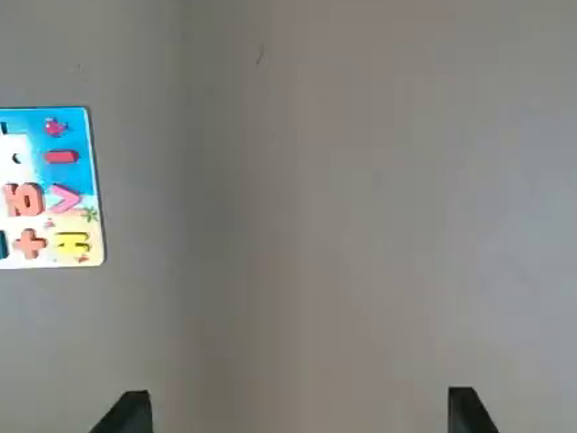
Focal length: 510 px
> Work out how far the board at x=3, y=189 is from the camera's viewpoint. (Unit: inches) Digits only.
23.1
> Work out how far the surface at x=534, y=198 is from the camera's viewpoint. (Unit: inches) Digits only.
21.7
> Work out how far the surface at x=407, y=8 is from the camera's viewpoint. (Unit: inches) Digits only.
20.5
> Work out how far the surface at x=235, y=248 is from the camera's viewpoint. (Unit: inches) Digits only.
23.2
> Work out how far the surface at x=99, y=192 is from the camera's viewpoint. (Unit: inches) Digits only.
23.1
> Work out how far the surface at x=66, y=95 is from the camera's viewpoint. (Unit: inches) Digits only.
22.3
